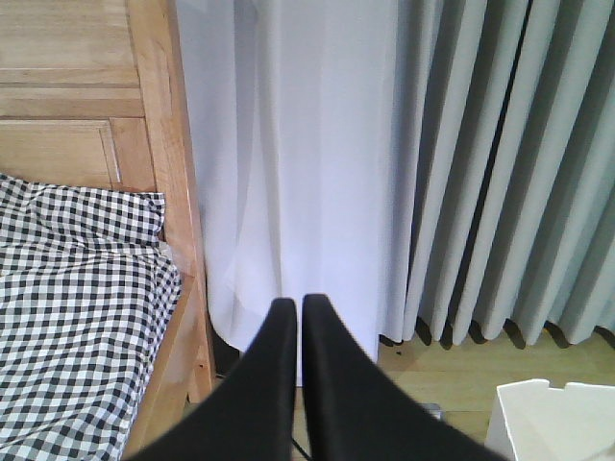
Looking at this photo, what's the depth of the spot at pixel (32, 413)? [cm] 55.5 centimetres.
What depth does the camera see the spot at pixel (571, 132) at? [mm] 1060 millimetres.
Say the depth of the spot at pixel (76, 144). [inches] 34.3 inches.
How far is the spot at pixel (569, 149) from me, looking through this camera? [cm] 113.2 centimetres.
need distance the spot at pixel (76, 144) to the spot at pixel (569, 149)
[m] 1.072 metres.
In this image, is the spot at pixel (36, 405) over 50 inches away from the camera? No.
